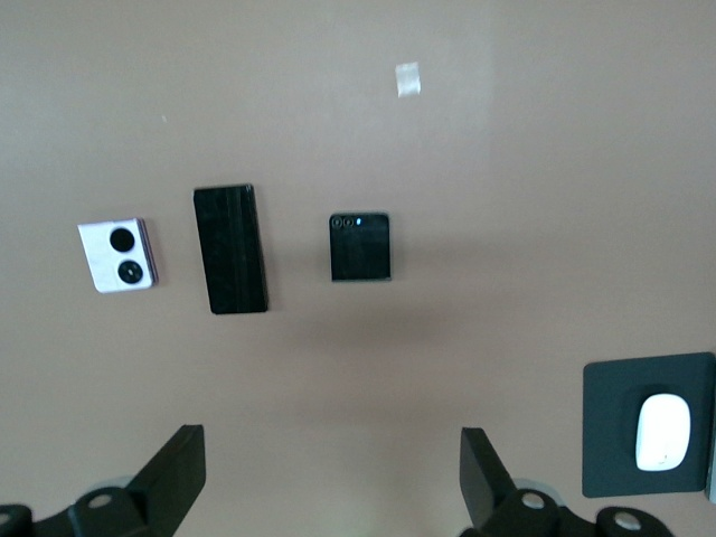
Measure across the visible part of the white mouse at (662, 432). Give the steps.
Real span ≈ 6.2 cm
Edges: (637, 432), (689, 432)
Span in pixels = 689 − 637 = 52 px
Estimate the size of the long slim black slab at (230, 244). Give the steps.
Real span ≈ 15.5 cm
Edges: (222, 187), (240, 312)
Span in pixels = √((240 − 222)² + (312 − 187)²) = 126 px
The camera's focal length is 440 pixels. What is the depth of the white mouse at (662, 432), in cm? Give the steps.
Distance from the camera = focal length × real span / span in pixels = 440 × 6.2 / 52 = 52.5 cm
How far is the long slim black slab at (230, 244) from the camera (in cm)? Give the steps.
Distance from the camera = focal length × real span / span in pixels = 440 × 15.5 / 126 = 54.1 cm
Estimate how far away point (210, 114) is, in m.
0.489
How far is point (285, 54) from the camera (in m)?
0.468
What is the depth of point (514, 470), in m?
0.593
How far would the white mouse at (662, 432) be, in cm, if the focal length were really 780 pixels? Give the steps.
Distance from the camera = focal length × real span / span in pixels = 780 × 6.2 / 52 = 93.0 cm
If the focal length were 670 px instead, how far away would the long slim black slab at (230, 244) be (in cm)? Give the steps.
Distance from the camera = focal length × real span / span in pixels = 670 × 15.5 / 126 = 82.4 cm
